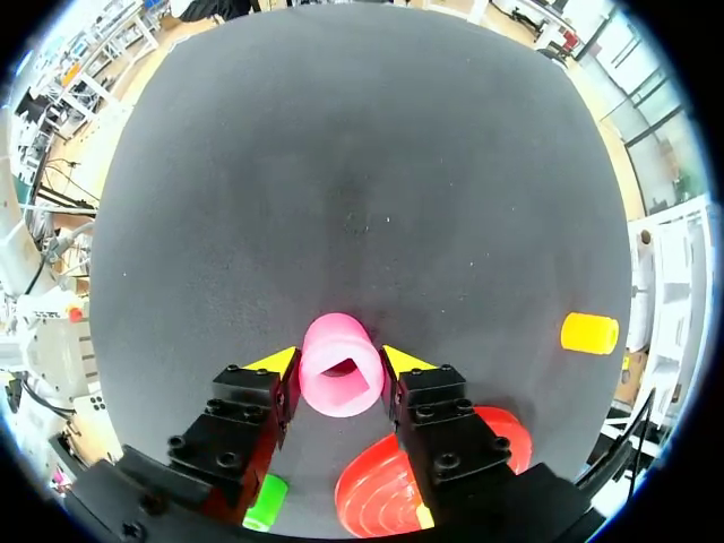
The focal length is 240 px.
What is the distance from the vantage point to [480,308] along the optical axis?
0.451ft

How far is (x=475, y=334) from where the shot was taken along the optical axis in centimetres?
13.6

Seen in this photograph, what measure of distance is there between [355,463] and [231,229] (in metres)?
0.186

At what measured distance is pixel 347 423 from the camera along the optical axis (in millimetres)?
132

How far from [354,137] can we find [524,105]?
19.0cm

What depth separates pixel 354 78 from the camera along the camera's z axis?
0.515ft

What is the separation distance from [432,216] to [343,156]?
71 millimetres

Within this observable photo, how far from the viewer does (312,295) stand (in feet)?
0.464

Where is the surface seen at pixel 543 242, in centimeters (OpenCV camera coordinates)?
(15.2, -1.7, 14.0)

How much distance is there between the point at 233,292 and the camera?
0.469 feet

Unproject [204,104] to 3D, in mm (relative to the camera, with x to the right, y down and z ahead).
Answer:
(-139, -154, 160)

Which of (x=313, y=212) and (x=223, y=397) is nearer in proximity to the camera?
(x=223, y=397)

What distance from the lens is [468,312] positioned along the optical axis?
13.8 centimetres

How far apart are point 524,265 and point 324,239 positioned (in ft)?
0.468

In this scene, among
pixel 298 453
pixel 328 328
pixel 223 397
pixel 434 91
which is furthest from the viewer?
pixel 434 91

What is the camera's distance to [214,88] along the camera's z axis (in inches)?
6.38

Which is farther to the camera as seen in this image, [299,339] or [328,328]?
[299,339]

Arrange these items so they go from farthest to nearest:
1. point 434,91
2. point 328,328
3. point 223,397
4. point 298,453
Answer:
point 434,91 → point 298,453 → point 328,328 → point 223,397

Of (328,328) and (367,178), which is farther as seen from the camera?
(367,178)

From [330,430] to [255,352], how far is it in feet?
0.240

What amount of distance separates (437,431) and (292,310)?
10.7cm

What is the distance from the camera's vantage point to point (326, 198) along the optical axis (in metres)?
0.147

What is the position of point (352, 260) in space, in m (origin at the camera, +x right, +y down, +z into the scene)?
(0.002, -0.002, 0.143)
